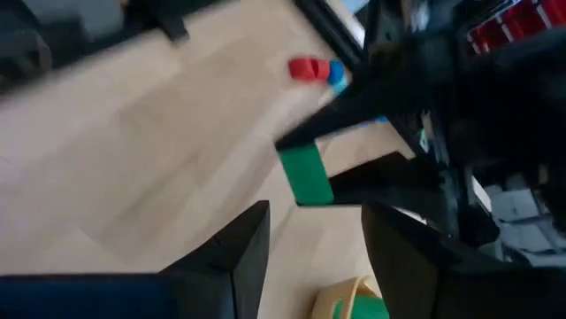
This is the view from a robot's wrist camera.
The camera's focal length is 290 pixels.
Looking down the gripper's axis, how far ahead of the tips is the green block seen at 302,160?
4.7 centimeters
